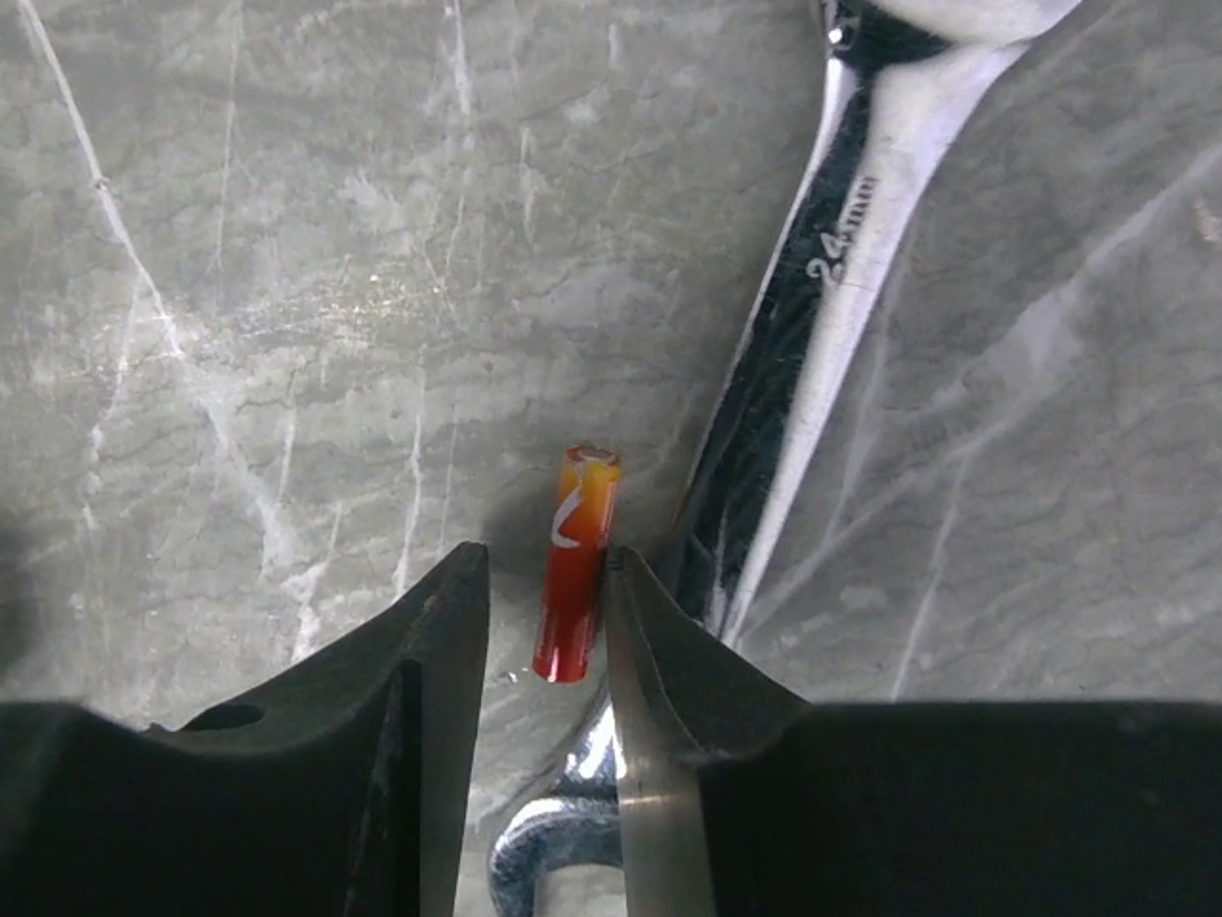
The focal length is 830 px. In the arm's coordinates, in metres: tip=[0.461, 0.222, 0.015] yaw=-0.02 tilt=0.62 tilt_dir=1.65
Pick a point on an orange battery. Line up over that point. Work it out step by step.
Orange battery: pixel (590, 476)
Going straight down, the gripper lands at: (542, 558)
Gap right in the image ≈ 0.009 m
Gap up in the image ≈ 0.015 m
Image right, in the arm's axes = (cos(yaw), sin(yaw)) = (cos(-0.02), sin(-0.02)) = (1.000, -0.020)
Image up, in the arm's axes = (-sin(yaw), cos(yaw)) = (0.020, 1.000)
Move = gap right × image right + gap up × image up = 0.009 × (1.000, -0.020) + 0.015 × (0.020, 1.000) = (0.009, 0.015) m
Target = tip + move = (0.461, 0.222) + (0.009, 0.015) = (0.470, 0.237) m
Distance to move = √(0.009² + 0.015²) = 0.017 m
Lined up already (within 0.02 m)? 0.017 < 0.02, so yes
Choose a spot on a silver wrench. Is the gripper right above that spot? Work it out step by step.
Silver wrench: pixel (915, 52)
Going straight down, the gripper lands at: (542, 558)
Gap right in the image ≈ 0.058 m
Gap up in the image ≈ 0.082 m
Image right, in the arm's axes = (cos(yaw), sin(yaw)) = (cos(-0.02), sin(-0.02)) = (1.000, -0.020)
Image up, in the arm's axes = (-sin(yaw), cos(yaw)) = (0.020, 1.000)
Move = gap right × image right + gap up × image up = 0.058 × (1.000, -0.020) + 0.082 × (0.020, 1.000) = (0.060, 0.081) m
Target = tip + move = (0.461, 0.222) + (0.060, 0.081) = (0.521, 0.303) m
Distance to move = √(0.060² + 0.081²) = 0.101 m
Lined up (within 0.02 m)? 0.101 ≥ 0.02, so no
